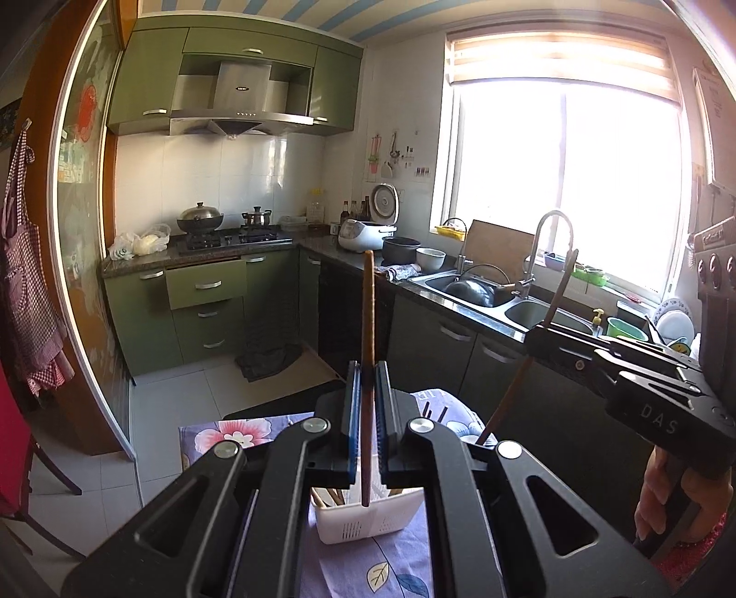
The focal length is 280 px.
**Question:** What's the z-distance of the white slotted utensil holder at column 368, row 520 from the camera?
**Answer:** approximately 0.271 m

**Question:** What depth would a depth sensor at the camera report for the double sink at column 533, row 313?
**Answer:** approximately 1.080 m

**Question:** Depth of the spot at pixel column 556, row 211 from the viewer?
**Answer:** approximately 0.893 m

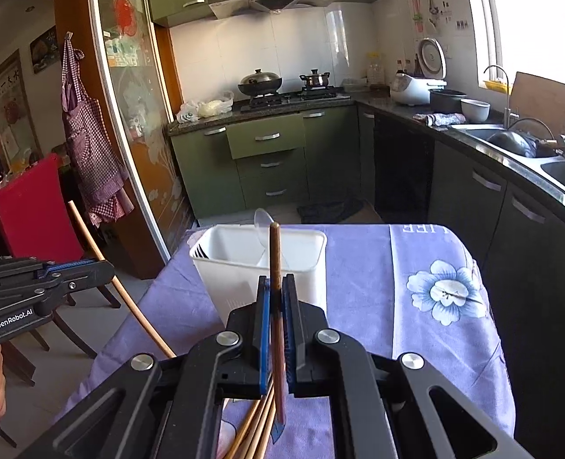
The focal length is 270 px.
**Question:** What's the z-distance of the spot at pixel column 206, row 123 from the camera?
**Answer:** approximately 1.621 m

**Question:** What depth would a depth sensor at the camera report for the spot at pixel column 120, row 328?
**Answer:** approximately 0.398 m

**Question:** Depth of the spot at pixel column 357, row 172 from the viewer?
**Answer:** approximately 1.915 m

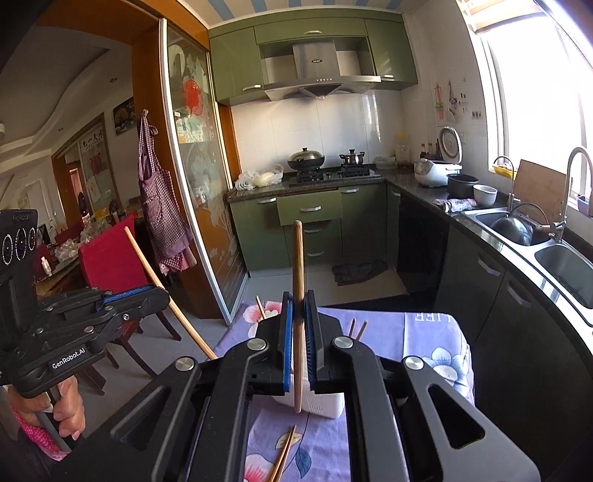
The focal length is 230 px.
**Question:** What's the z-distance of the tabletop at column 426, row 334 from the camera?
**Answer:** approximately 0.453 m

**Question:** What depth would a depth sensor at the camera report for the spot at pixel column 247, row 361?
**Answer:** approximately 0.072 m

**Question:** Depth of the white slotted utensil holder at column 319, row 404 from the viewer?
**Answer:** approximately 0.302 m

